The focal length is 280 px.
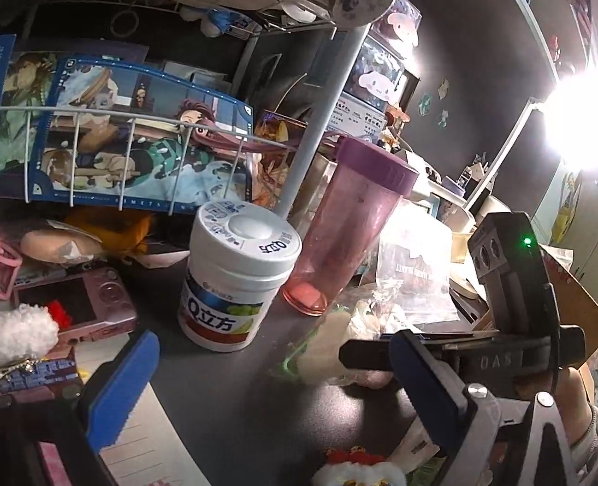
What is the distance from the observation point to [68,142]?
5.28 inches

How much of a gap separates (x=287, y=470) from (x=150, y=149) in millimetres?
236

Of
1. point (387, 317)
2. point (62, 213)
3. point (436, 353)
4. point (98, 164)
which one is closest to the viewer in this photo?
point (436, 353)

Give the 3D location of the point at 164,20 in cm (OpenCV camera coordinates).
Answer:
(-16.7, -29.5, 25.3)

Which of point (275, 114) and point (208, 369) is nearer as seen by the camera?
point (208, 369)

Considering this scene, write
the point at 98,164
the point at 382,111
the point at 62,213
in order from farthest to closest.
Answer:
the point at 382,111 → the point at 62,213 → the point at 98,164

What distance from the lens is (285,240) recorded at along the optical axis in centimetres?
18.4

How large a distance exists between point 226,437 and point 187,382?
4.6 cm

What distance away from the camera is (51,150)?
127 mm

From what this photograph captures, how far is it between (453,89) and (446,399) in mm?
698

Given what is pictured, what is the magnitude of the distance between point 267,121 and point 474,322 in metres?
0.467

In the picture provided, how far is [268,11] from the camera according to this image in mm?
195

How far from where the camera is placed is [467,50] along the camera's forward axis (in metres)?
0.469

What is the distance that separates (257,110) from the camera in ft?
0.949

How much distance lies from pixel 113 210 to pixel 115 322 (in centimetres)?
11.6

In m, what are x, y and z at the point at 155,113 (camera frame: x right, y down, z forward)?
(-0.103, -0.097, 0.173)

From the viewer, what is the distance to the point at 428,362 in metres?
0.085

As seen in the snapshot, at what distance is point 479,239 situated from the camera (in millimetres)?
192

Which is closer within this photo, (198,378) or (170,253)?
(198,378)

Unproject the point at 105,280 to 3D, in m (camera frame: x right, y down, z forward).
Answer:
(-0.143, 0.027, 0.172)

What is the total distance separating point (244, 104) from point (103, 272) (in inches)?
7.44

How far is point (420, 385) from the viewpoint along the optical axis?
83 mm

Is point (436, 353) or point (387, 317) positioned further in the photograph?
point (387, 317)
